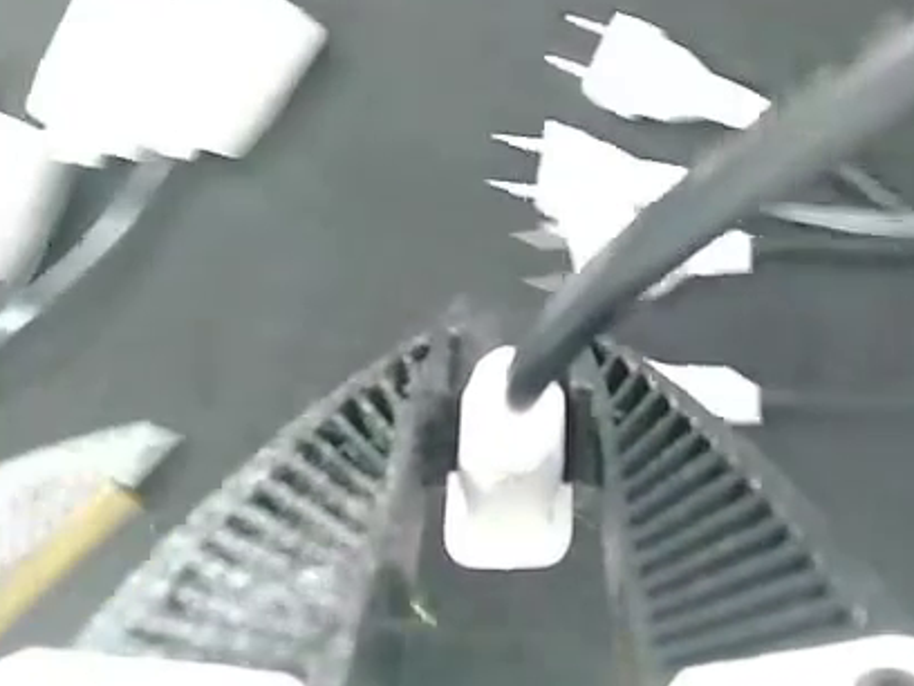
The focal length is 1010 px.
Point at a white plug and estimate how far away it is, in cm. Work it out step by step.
Position in the image: (641, 75)
Endpoints: (639, 116), (676, 44)
Size in pixels = √((676 − 639)² + (116 − 44)²) = 81 px
Real size ≈ 2.1 cm
Distance from the camera = focal length × real size / size in pixels = 1010 × 2.1 / 81 = 26.2 cm
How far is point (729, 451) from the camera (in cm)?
10.6
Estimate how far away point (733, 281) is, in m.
0.249
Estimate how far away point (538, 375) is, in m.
0.110
